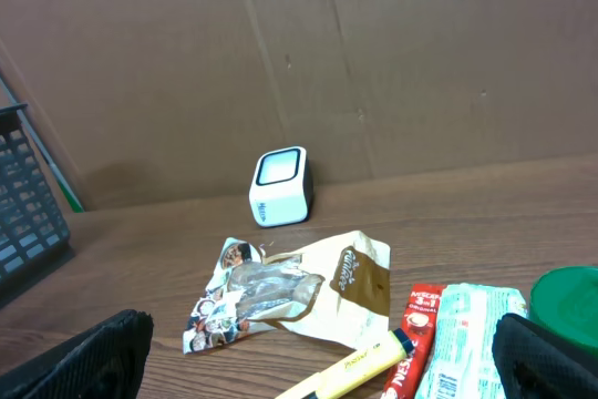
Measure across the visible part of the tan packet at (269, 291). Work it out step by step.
Real span ≈ 20.7 cm
Edge pixels: (204, 294), (389, 288)
Apparent span = √((389 - 204)² + (294 - 288)²) = 185 px
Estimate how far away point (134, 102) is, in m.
0.756
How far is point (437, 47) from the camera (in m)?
0.523
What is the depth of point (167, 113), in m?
0.741
